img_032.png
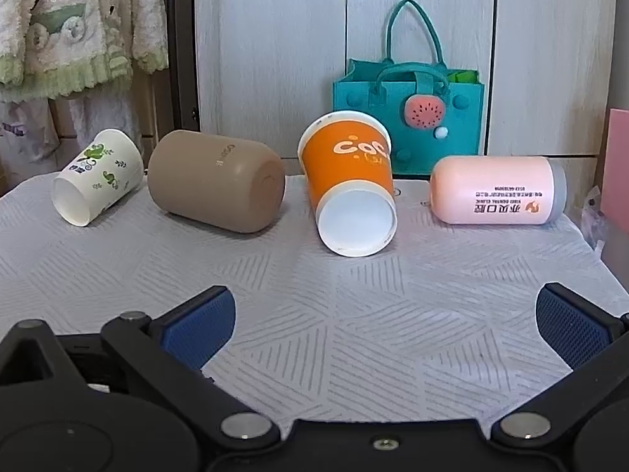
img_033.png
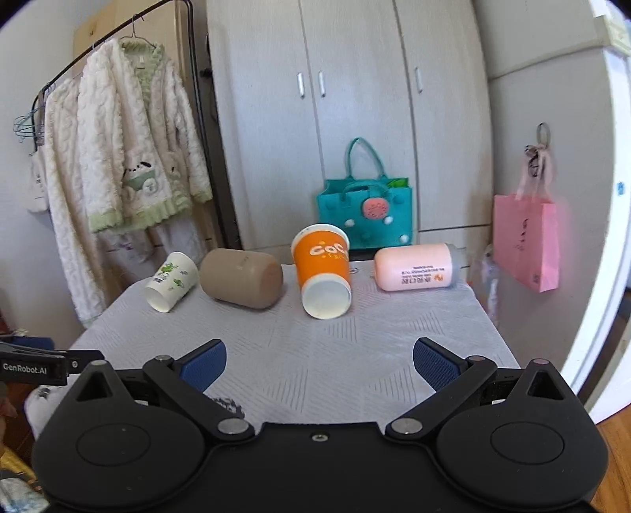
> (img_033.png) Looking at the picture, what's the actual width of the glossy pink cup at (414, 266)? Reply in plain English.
61 mm, roughly.
